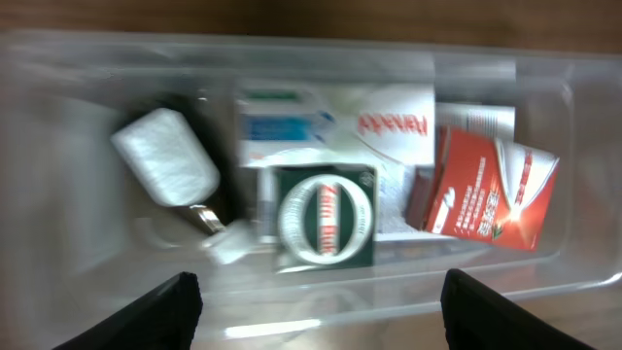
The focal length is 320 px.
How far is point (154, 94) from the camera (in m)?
0.220
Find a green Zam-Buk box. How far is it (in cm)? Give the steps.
Position in the image: (327, 195)
Edge pixels: (325, 165), (329, 269)
Size in the image = sqrt((329 - 325)^2 + (269 - 165)^2) = 104 px
Physical size: about 6.6 cm
Depth = focal length * physical size / size in the image = 320 * 6.6 / 104 = 20.3 cm
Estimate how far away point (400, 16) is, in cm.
25.1
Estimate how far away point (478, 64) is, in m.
0.268
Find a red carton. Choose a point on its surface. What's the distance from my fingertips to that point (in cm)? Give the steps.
Where the fingertips would meet: pixel (310, 287), depth: about 9.5 cm
Red carton: pixel (496, 174), depth: about 20.4 cm
Ahead = object depth - fingertip depth = 20.4 - 9.5 = 10.9 cm
Right of the fingertips: about 12.0 cm
Down from the fingertips: about -3.5 cm
Straight-line distance = sqrt(ahead^2 + right^2 + down^2) = sqrt(10.9^2 + 12.0^2 + (-3.5)^2) = 16.6 cm
